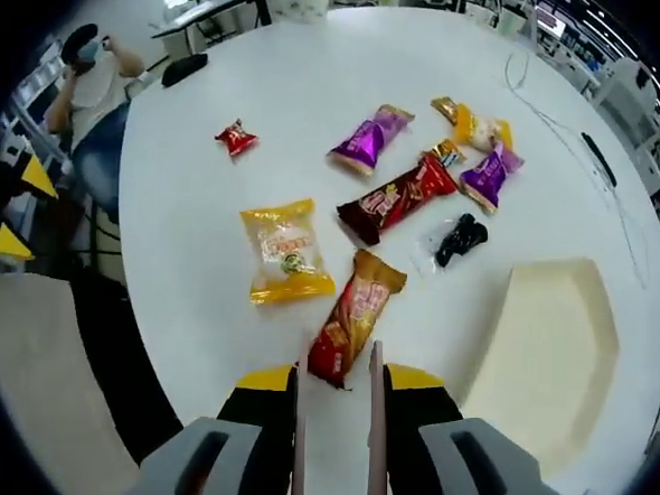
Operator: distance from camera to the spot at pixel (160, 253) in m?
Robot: The spot at pixel (160, 253) sits about 0.170 m away.
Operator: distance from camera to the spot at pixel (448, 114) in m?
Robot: The spot at pixel (448, 114) sits about 0.198 m away.
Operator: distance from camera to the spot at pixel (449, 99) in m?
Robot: The spot at pixel (449, 99) sits about 0.204 m away.
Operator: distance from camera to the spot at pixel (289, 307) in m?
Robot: The spot at pixel (289, 307) sits about 0.150 m away.
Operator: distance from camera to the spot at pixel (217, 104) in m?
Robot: The spot at pixel (217, 104) sits about 0.234 m away.
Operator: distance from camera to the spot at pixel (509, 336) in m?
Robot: The spot at pixel (509, 336) sits about 0.127 m away.
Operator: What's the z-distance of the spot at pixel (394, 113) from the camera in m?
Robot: Around 0.187 m.
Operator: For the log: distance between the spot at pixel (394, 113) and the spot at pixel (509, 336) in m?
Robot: Approximately 0.210 m.
